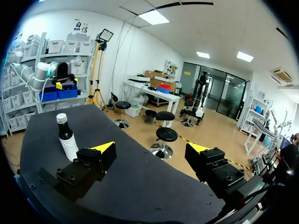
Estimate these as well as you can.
farthest of point 164,107 and point 74,86 = point 164,107
farthest of point 155,108 and point 191,57 = point 191,57
farthest of point 125,128 and point 223,124 = point 223,124
distance point 191,57 to point 164,107 = 3.45 m
